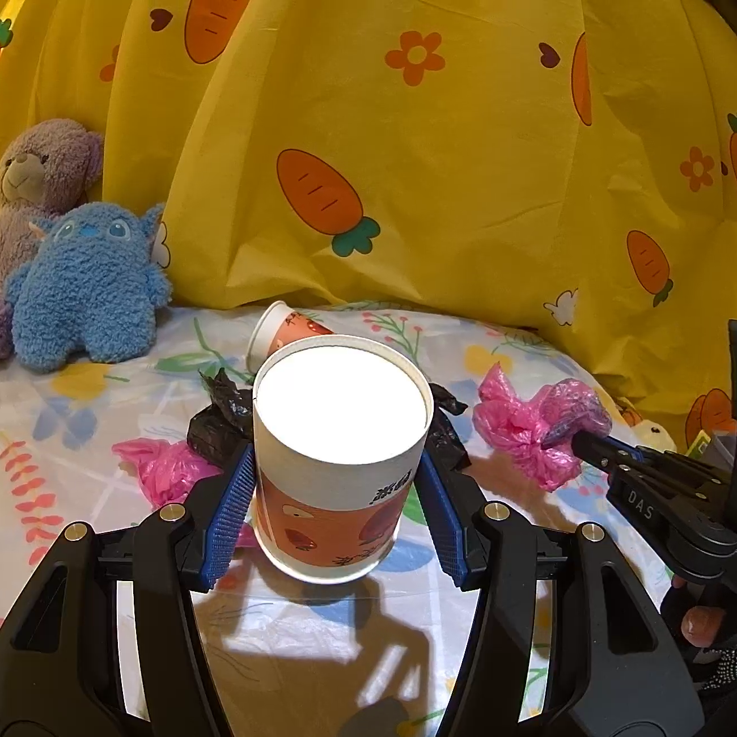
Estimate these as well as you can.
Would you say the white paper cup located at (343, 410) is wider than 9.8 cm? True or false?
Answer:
false
